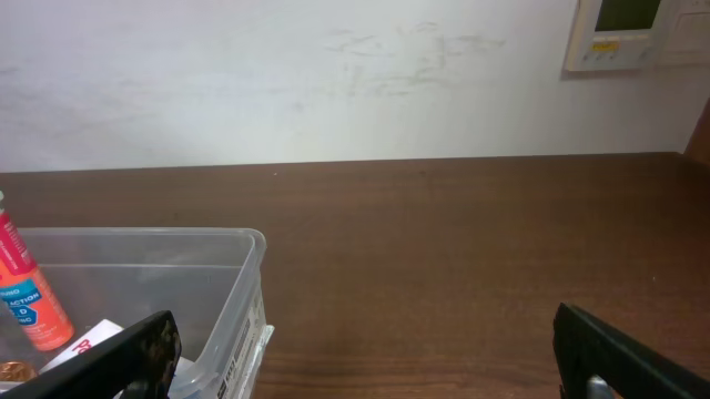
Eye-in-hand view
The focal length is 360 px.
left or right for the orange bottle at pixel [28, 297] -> Left!
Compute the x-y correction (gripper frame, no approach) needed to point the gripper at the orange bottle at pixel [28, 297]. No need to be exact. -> Move 25 centimetres left and 11 centimetres down.
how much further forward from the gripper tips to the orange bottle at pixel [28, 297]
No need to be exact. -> Around 15 centimetres forward.
